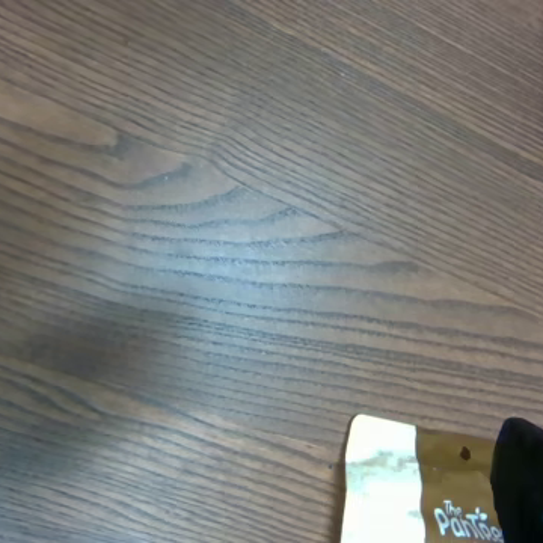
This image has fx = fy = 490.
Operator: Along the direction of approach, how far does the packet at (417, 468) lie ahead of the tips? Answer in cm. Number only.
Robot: 13.2
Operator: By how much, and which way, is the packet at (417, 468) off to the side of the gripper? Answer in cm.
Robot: right 11.0
